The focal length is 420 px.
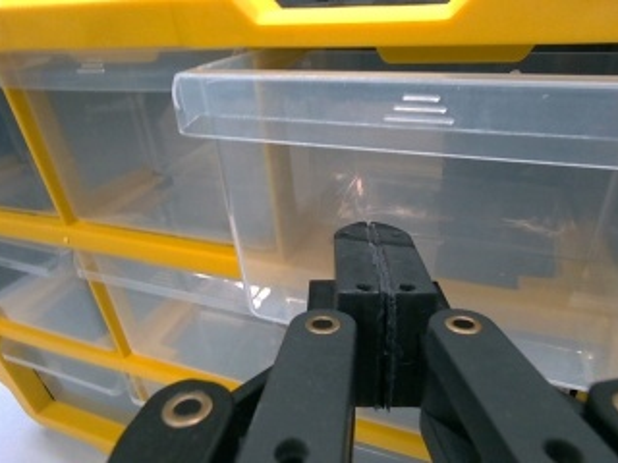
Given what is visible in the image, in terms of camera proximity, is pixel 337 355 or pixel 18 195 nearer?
pixel 337 355

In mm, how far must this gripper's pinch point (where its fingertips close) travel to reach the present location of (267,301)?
64

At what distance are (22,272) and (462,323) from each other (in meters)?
0.278

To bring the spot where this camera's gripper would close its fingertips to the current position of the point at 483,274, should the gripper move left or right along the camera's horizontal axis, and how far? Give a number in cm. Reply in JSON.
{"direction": "right", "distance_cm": 4.3}

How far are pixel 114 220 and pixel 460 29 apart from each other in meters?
0.176

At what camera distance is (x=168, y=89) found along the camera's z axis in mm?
144

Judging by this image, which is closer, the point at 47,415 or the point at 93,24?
the point at 93,24

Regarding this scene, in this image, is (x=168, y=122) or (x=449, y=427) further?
(x=168, y=122)

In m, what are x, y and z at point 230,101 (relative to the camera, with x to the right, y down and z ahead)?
(-0.016, -0.028, 0.090)

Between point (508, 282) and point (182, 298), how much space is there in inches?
5.58

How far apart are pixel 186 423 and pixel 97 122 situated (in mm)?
160

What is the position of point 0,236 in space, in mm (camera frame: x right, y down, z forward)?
(-171, 3, 242)

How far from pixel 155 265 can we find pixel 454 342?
0.543 feet

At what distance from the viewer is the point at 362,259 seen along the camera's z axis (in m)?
0.099

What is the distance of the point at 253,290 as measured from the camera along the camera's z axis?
0.165 m

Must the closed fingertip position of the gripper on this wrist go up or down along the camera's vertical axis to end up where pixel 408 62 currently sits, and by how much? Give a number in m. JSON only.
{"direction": "up", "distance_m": 0.055}

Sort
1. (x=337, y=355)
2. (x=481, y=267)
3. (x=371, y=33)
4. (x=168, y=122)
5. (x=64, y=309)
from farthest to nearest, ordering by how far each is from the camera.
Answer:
(x=64, y=309), (x=168, y=122), (x=481, y=267), (x=371, y=33), (x=337, y=355)

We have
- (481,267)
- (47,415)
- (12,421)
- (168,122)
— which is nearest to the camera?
(481,267)

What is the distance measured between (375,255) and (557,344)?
0.070m

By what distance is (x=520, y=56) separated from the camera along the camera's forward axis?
0.107 metres

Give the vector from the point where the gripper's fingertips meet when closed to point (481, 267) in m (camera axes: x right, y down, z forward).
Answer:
(0.041, 0.005, 0.023)

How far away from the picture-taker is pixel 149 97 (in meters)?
0.163

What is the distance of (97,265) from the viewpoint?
217 millimetres

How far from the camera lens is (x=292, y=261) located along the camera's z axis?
164mm

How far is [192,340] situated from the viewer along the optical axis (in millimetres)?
235

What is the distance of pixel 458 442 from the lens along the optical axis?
0.225 feet

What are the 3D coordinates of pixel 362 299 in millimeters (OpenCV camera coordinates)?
(11, 14, 84)
